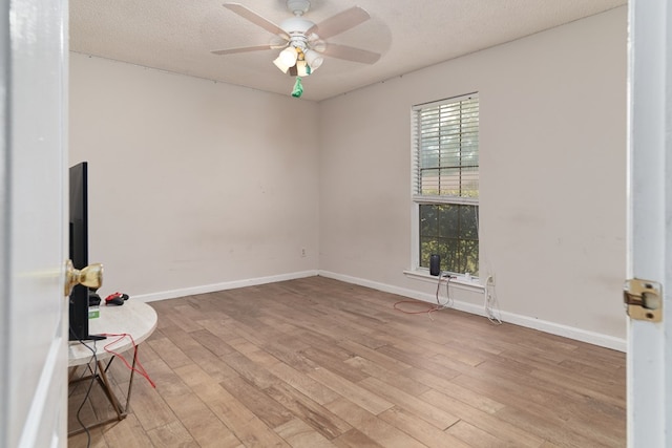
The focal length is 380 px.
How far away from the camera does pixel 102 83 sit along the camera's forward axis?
3.88 metres

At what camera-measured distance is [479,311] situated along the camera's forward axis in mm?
3734

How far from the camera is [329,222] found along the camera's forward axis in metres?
5.54

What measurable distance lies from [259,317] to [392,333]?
1298mm

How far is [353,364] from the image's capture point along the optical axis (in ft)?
8.57

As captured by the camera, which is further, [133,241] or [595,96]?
[133,241]

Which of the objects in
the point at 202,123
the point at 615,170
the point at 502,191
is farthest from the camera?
the point at 202,123

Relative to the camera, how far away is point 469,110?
3.81m

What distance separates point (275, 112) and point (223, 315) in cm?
283

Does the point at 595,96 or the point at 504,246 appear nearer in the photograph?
the point at 595,96

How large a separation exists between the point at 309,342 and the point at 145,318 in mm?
1314

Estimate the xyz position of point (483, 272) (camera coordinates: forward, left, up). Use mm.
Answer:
(3725, -1452, -475)

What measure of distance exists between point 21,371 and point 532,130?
12.2 ft

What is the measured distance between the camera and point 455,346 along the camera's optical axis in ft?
9.63

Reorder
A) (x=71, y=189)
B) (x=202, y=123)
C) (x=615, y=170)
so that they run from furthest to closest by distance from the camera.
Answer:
(x=202, y=123), (x=615, y=170), (x=71, y=189)

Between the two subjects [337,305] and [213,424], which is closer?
[213,424]

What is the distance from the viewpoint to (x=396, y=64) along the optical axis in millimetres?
4055

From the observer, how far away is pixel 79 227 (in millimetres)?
1593

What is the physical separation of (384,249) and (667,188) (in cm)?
419

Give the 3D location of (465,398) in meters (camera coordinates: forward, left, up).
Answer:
(2.17, -0.74, -1.00)

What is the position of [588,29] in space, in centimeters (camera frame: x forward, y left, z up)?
(298, -199, 153)

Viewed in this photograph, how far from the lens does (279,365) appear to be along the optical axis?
8.53 feet

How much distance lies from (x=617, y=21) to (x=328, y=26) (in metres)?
2.20
